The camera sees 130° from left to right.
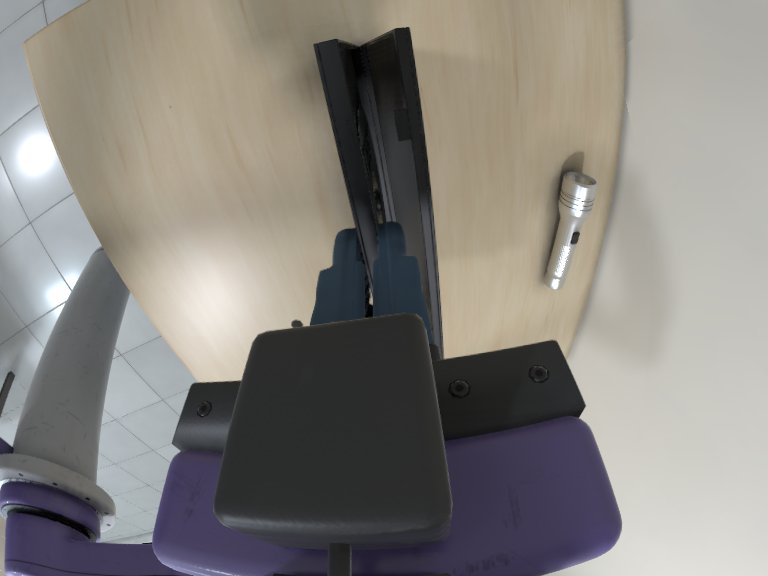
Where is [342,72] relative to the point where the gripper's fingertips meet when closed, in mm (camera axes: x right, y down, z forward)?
(-9, -56, -59)

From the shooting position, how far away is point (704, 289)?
0.33 meters

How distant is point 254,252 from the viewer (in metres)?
0.25

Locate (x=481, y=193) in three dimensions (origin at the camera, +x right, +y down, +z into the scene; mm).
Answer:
(97, -94, 318)

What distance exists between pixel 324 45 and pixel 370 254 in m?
0.09

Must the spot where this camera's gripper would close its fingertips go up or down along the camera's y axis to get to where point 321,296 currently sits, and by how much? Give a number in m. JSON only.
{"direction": "down", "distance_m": 0.020}

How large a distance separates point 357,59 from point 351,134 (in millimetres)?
136

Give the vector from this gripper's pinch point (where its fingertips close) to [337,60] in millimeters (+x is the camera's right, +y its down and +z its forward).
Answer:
(-11, -59, -62)

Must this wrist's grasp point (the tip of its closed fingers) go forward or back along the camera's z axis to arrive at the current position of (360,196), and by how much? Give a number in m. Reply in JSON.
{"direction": "back", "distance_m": 0.028}

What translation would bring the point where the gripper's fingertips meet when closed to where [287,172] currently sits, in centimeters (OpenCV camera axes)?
(-6.5, -6.6, 7.1)

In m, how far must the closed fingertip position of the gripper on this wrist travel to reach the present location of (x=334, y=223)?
0.12

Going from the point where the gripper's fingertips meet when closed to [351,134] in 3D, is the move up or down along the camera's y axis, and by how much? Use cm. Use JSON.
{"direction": "up", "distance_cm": 3.7}

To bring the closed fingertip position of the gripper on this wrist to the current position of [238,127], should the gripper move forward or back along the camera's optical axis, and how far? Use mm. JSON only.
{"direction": "forward", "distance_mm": 38}

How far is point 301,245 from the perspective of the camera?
0.27 meters

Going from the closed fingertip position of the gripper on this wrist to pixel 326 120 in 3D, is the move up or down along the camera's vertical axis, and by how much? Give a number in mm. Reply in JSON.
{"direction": "up", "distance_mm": 102}

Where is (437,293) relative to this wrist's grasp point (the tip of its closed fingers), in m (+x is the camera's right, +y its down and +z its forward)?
(0.031, 0.020, 0.004)

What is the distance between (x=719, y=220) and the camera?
0.28 m

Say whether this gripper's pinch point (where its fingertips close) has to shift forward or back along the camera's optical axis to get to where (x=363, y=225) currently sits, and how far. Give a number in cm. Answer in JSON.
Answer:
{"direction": "back", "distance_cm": 1.9}

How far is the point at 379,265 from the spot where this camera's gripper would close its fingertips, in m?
0.04
